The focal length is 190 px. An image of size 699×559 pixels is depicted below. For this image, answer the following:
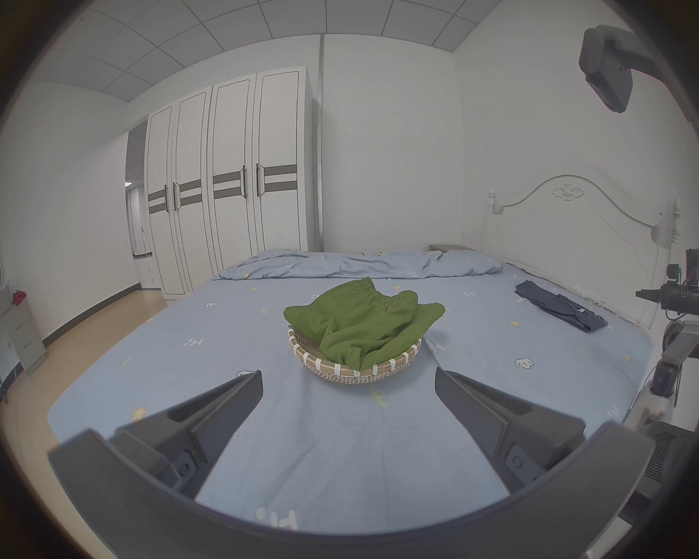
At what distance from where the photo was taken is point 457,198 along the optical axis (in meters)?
1.792

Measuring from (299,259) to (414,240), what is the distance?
4.487 ft

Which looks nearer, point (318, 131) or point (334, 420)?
point (334, 420)

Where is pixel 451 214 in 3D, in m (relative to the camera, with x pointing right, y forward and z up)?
(1.118, 1.846, 0.717)

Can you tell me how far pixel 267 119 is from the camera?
1.047 meters

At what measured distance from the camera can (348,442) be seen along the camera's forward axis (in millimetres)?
210

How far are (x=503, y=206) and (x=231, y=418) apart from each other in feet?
5.962

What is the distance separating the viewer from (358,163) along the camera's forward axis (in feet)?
5.411

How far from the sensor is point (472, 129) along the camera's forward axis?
1.373 meters

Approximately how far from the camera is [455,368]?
13.12 inches

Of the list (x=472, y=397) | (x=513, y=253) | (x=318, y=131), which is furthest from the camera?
(x=318, y=131)

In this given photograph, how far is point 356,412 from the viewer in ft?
0.848

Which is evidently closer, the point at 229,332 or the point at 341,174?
the point at 229,332

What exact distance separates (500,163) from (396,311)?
1.724 metres

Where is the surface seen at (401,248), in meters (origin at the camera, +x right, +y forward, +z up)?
(0.550, 1.938, 0.332)

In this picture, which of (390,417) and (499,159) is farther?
(499,159)

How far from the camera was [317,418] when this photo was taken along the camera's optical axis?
247 millimetres

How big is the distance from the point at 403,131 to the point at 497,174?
0.984 meters

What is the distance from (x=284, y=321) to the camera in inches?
20.71

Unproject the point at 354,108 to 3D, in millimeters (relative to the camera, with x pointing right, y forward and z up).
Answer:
(48, 1453, 1675)

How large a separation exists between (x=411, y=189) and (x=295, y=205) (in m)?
1.189

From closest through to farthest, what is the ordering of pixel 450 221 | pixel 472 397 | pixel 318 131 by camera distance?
1. pixel 472 397
2. pixel 318 131
3. pixel 450 221

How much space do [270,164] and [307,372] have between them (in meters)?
1.392
